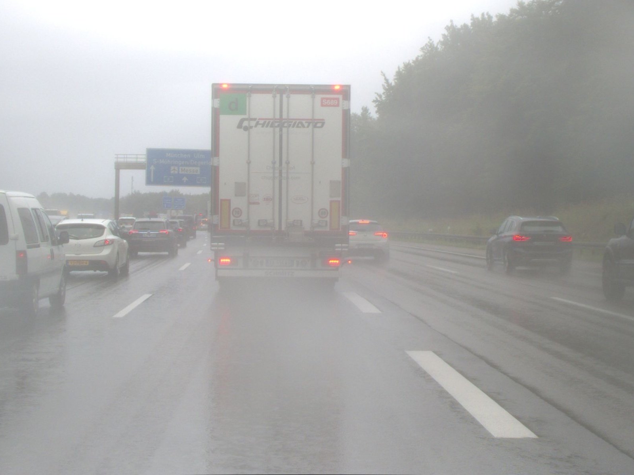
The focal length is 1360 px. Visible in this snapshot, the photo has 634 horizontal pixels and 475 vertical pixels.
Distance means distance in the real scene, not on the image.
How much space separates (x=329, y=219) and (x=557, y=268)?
12.8m

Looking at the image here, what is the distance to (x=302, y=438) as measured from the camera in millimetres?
25083

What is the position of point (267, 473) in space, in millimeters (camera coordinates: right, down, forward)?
(-920, 4324, 25053)

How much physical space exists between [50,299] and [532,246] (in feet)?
64.8

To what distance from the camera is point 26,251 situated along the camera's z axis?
61.3 ft

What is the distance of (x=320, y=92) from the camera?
25206 mm

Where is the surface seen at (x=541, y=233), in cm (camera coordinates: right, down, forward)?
(600, -11, 3633)

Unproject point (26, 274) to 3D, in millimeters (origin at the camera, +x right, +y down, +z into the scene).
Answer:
(-4008, 502, 18681)

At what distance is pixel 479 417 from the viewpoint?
10.4 meters

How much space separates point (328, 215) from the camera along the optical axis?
25.0 metres

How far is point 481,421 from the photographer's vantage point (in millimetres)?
10076

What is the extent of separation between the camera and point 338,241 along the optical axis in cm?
2521

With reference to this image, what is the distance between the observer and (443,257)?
2508 cm

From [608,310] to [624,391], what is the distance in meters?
10.6

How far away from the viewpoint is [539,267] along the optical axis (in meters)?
36.0

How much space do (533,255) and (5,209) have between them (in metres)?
20.1
